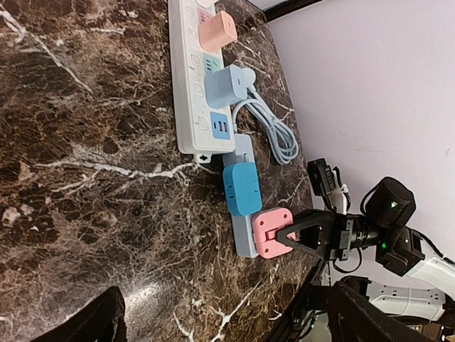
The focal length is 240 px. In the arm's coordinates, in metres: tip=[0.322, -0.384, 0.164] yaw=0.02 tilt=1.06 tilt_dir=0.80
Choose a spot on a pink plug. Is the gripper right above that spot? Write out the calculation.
Pink plug: at (218, 31)
Going straight down, the gripper lands at: (92, 261)
Error right in the image ≈ 0.093 m
Error up in the image ≈ 0.268 m
Image right, in the arm's axes = (cos(yaw), sin(yaw)) = (cos(0.02), sin(0.02)) = (1.000, 0.020)
Image up, in the arm's axes = (-sin(yaw), cos(yaw)) = (-0.020, 1.000)
Move = error right × image right + error up × image up = 0.093 × (1.000, 0.020) + 0.268 × (-0.020, 1.000) = (0.088, 0.270) m
Target = tip + move = (0.322, -0.384) + (0.088, 0.270) = (0.410, -0.114) m
Distance to move = √(0.088² + 0.270²) = 0.284 m
Lined up (within 0.02 m)? 0.284 ≥ 0.02, so no
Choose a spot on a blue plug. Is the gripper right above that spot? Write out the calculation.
Blue plug: at (225, 85)
Going straight down, the gripper lands at: (92, 261)
Error right in the image ≈ 0.110 m
Error up in the image ≈ 0.193 m
Image right, in the arm's axes = (cos(yaw), sin(yaw)) = (cos(0.02), sin(0.02)) = (1.000, 0.020)
Image up, in the arm's axes = (-sin(yaw), cos(yaw)) = (-0.020, 1.000)
Move = error right × image right + error up × image up = 0.110 × (1.000, 0.020) + 0.193 × (-0.020, 1.000) = (0.106, 0.195) m
Target = tip + move = (0.322, -0.384) + (0.106, 0.195) = (0.428, -0.189) m
Distance to move = √(0.106² + 0.195²) = 0.222 m
Lined up (within 0.02 m)? 0.222 ≥ 0.02, so no
